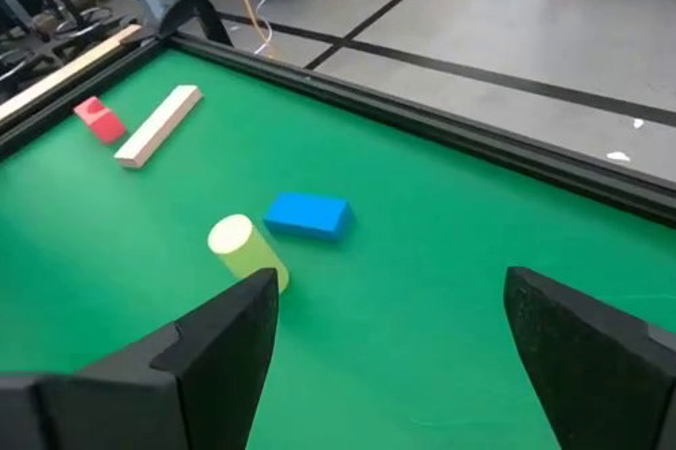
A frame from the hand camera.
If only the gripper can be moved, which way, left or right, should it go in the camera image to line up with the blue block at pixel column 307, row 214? Left
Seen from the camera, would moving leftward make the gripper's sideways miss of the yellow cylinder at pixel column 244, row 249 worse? No
